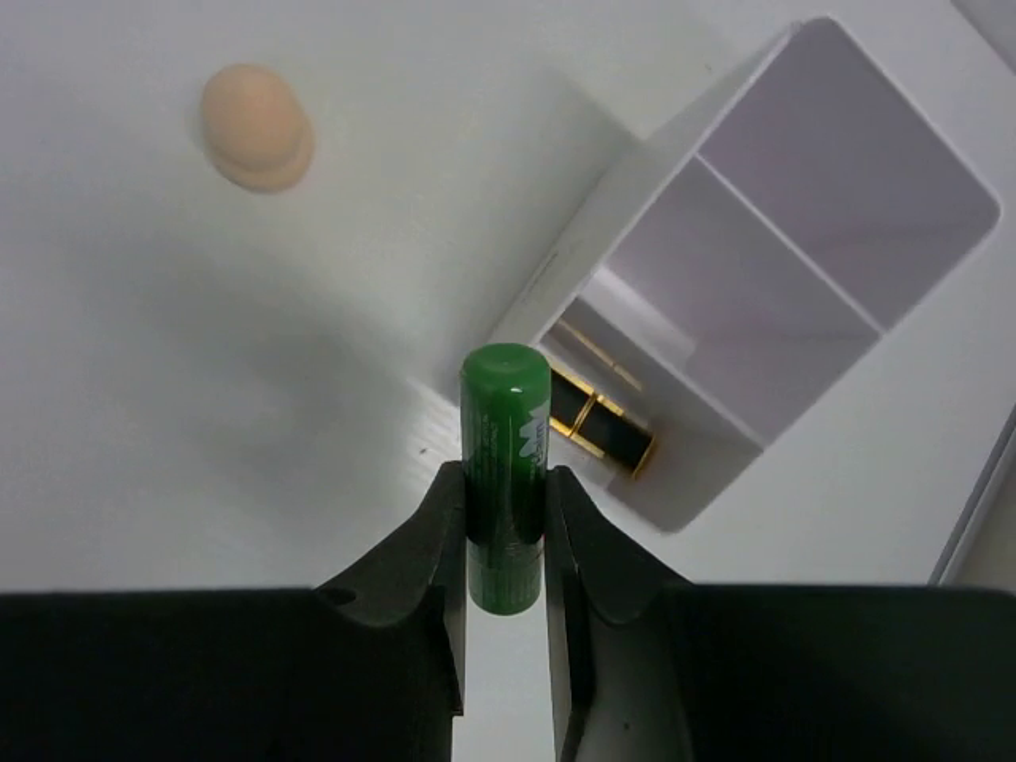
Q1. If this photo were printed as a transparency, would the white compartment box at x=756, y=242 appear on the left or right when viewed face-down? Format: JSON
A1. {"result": "left"}

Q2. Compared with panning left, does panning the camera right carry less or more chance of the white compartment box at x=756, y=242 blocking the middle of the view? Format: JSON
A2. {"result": "more"}

